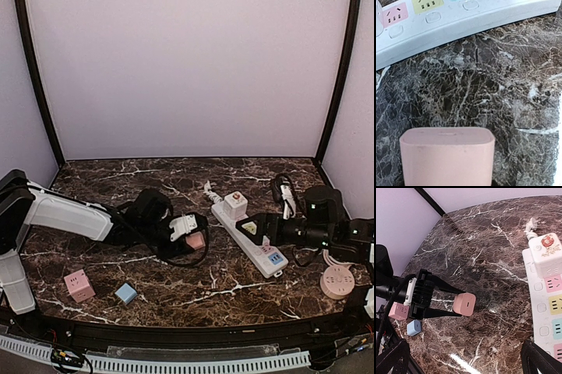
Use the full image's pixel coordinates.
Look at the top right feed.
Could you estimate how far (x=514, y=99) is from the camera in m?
0.162

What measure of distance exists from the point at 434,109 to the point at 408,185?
9.9cm

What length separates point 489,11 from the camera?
0.556 ft

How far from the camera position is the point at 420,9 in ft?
0.588

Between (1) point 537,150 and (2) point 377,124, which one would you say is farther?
(2) point 377,124

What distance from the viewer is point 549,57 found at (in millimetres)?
175

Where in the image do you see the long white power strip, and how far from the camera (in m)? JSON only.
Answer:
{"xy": [460, 16], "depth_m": 0.169}

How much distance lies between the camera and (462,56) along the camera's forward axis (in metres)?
0.185

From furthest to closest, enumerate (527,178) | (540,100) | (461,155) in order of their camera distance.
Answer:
(540,100), (527,178), (461,155)

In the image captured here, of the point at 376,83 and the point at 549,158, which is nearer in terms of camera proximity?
the point at 549,158

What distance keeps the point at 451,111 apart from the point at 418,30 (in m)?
0.087

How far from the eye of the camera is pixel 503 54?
7.14 inches

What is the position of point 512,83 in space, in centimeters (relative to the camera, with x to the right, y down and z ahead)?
(4.1, -0.9, 16.8)

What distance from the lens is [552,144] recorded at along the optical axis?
0.469 ft

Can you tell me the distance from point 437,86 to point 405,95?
1.39 inches

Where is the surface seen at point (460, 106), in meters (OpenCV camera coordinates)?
(-0.008, 0.012, 0.165)

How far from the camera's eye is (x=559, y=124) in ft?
0.490

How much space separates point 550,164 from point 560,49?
119mm
